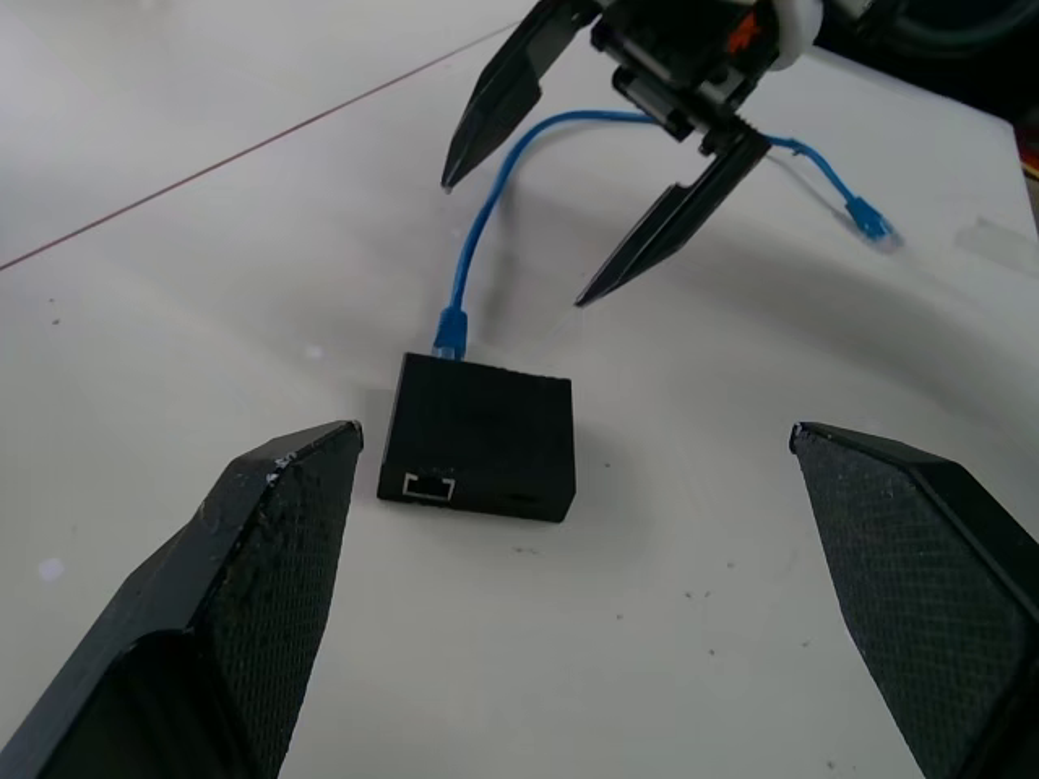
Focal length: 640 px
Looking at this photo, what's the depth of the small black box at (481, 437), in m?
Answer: 0.181m from the camera.
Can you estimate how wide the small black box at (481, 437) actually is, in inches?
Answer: I'd estimate 2.0in.
